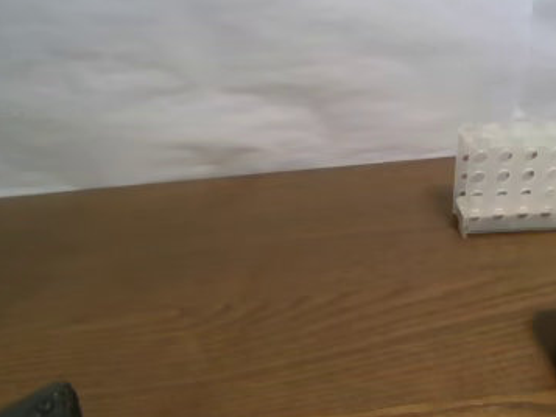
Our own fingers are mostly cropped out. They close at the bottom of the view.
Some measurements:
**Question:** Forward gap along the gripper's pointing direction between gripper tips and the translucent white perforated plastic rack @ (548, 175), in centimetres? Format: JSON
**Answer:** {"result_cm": 37.7}

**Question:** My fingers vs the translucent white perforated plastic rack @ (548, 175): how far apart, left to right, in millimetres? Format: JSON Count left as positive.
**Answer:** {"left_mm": -184}

